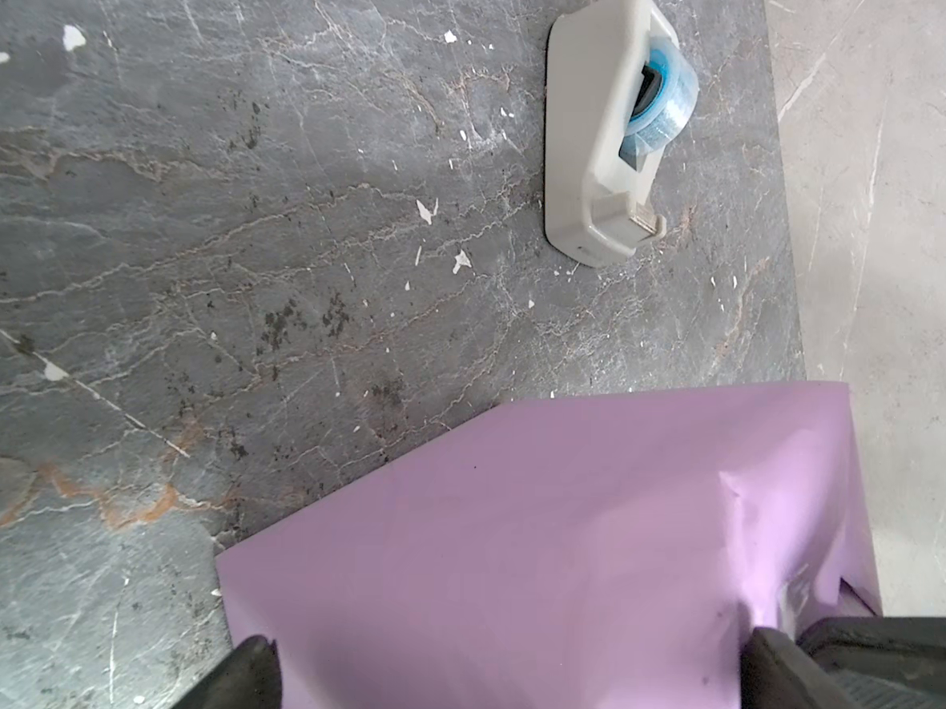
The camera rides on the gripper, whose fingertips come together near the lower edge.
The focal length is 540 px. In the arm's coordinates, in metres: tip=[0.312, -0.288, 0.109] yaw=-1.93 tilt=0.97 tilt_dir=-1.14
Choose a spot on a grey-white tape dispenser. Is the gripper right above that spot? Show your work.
Grey-white tape dispenser: at (608, 148)
Where the gripper would land: (505, 672)
Error right in the image ≈ 0.133 m
Error up in the image ≈ 0.170 m
Image right, in the arm's axes = (cos(yaw), sin(yaw)) = (cos(-1.93), sin(-1.93)) = (-0.352, -0.936)
Image up, in the arm's axes = (-sin(yaw), cos(yaw)) = (0.936, -0.352)
Move = error right × image right + error up × image up = 0.133 × (-0.352, -0.936) + 0.170 × (0.936, -0.352) = (0.112, -0.184) m
Goal = tip + move = (0.312, -0.288) + (0.112, -0.184) = (0.424, -0.472) m
Length of the move = √(0.112² + (-0.184)²) = 0.215 m
Lined up (within 0.02 m)? 0.215 ≥ 0.02, so no
